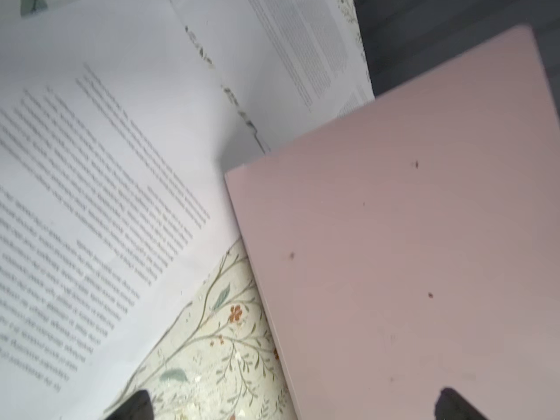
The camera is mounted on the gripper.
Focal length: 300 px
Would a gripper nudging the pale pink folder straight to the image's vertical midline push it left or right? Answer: Left.
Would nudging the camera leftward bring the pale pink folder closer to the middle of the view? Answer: No.
